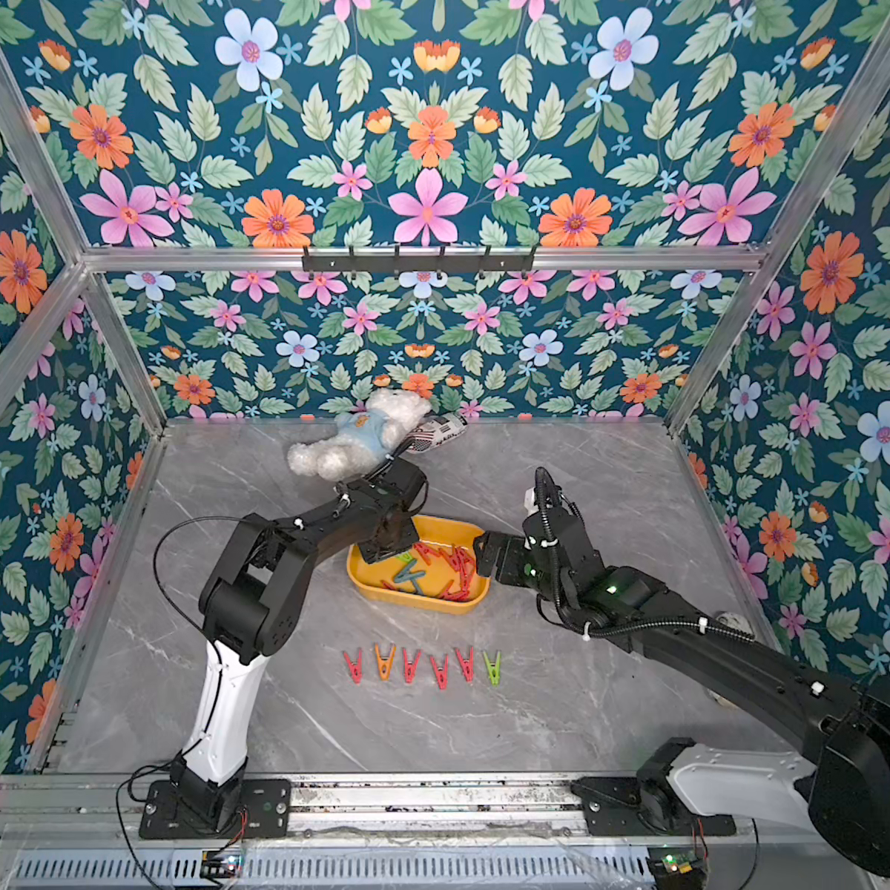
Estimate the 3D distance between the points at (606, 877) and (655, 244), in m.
0.97
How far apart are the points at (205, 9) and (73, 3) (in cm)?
16.8
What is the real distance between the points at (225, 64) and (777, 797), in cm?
106.5
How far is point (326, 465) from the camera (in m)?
0.99
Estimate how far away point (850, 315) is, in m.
0.80
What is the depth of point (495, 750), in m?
0.81
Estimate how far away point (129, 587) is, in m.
0.98
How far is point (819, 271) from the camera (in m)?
0.86
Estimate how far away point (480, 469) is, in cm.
113.9
